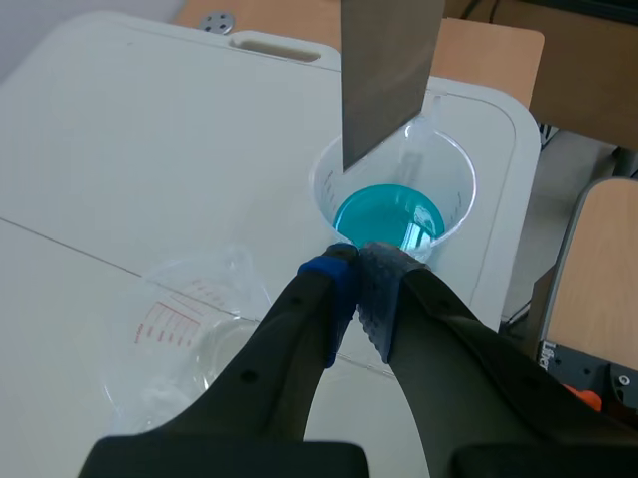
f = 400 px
<question>Quick one: depth of the spot at (599, 70)?</question>
<answer>About 77.1 cm from the camera.</answer>
<question>From where this photo was taken, how far away is the spot at (239, 49)?</question>
<answer>I'd estimate 41.2 cm.</answer>
<question>Estimate the camera's range to the spot at (63, 73).</question>
<answer>Maybe 43.1 cm.</answer>
<question>In three-dimensional space, how far apart are the spot at (371, 46) and the spot at (63, 73)?</question>
<answer>About 45.2 cm.</answer>
<question>What's the camera's distance to the spot at (231, 308)?</question>
<answer>Estimated at 28.8 cm.</answer>
